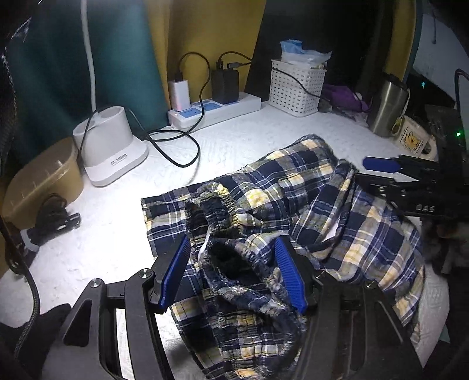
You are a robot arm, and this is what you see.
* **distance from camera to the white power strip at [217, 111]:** 29.7 centimetres
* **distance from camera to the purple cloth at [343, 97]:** 35.4 centimetres
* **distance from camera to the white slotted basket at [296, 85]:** 29.5 centimetres
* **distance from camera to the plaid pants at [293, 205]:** 14.5 centimetres
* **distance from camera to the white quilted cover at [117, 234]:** 15.5 centimetres
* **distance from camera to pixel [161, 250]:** 14.3 centimetres
